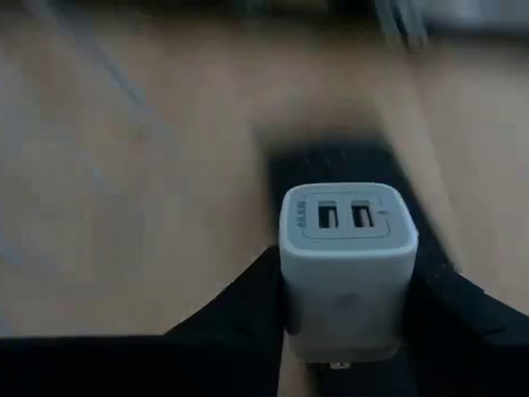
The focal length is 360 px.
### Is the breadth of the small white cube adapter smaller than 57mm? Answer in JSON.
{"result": true}

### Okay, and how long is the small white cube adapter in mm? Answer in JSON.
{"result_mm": 48}

